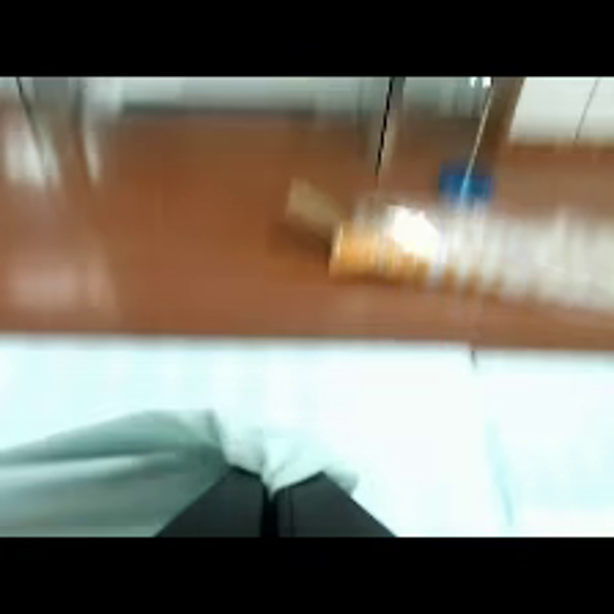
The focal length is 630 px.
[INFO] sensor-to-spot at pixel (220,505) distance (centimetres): 14.6
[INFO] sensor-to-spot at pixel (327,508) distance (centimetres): 14.6
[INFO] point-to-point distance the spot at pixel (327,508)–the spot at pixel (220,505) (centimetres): 2.5
